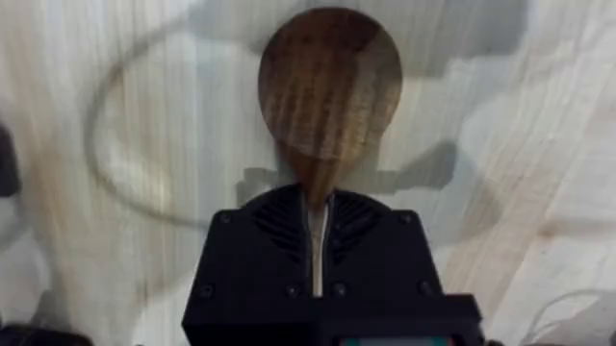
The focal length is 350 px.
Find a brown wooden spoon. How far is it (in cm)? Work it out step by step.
Location: (330, 72)
Edges: (278, 144), (379, 25)
Apparent size = √((379 − 278)² + (144 − 25)²) = 156 px
Actual size ≈ 8.2 cm
Depth = focal length × actual size ÷ apparent size = 350 × 8.2 ÷ 156 = 18.4 cm
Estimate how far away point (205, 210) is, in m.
0.220
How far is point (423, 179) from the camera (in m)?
0.204
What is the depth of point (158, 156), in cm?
20.5
